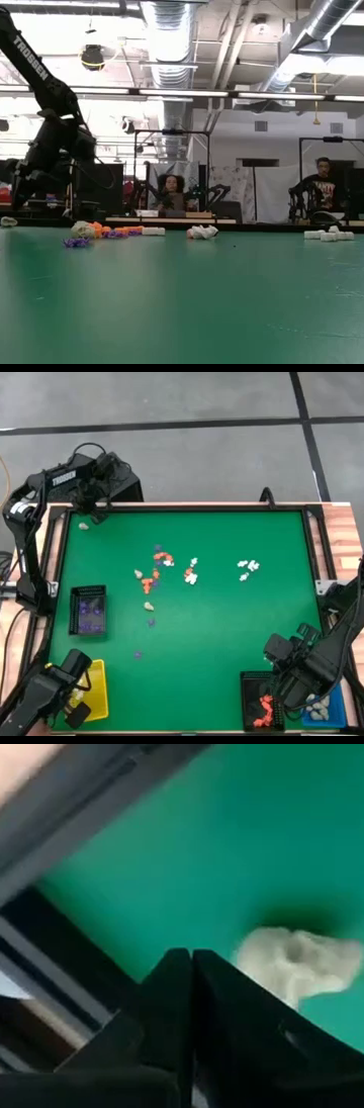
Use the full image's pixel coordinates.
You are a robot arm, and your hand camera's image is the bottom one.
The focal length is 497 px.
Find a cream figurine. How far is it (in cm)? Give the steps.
Location: (300, 958)
Endpoints: (234, 957), (354, 979)
Size in pixels = √((354 - 234)² + (979 - 957)²) = 122 px
Physical size ≈ 3.4 cm
Distance = focal length × physical size / size in pixels = 497 × 3.4 / 122 = 13.9 cm
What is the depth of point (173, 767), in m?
0.11
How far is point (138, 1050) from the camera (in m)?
0.06
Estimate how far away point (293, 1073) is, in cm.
5.8
